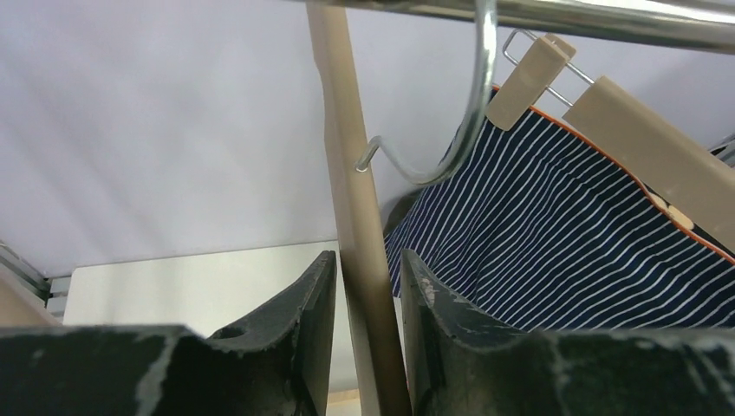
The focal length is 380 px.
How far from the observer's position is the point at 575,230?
0.813 ft

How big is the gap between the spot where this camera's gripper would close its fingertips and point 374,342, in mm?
39

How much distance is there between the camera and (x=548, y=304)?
28.0 centimetres

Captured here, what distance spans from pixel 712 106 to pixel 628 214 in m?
0.596

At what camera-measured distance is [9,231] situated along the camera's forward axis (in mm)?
451

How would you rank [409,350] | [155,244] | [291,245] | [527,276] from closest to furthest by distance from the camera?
[409,350]
[527,276]
[155,244]
[291,245]

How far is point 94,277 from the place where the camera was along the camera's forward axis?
0.538 m

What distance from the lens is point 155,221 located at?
503mm

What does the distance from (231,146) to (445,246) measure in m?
0.269

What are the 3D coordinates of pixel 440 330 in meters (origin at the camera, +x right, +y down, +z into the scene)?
(0.013, 0.023, 0.071)

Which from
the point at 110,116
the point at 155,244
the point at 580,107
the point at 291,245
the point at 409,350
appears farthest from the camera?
the point at 291,245

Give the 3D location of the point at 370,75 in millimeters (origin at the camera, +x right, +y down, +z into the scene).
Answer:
(-3, -141, 395)

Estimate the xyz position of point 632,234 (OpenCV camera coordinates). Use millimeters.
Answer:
(157, 15, 225)

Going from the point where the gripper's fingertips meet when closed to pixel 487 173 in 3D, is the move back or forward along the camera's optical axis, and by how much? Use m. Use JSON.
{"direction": "forward", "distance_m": 0.115}

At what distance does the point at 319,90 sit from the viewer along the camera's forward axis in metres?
0.395

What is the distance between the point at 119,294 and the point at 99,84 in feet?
1.090

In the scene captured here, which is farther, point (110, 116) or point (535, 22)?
point (110, 116)

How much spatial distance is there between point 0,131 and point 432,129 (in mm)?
448

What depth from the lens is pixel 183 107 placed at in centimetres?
37.2

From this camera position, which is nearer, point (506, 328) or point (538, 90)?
point (506, 328)

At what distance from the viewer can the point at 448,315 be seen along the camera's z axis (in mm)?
83

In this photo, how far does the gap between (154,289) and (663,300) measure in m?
0.597

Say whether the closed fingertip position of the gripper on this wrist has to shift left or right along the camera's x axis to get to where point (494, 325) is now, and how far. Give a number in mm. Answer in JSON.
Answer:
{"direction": "right", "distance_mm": 27}

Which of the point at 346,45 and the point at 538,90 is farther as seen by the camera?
the point at 538,90

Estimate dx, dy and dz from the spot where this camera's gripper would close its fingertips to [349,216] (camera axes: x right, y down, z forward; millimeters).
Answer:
(-6, -16, -21)

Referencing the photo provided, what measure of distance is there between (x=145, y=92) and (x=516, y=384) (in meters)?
0.405

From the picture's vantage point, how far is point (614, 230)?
9.13 inches
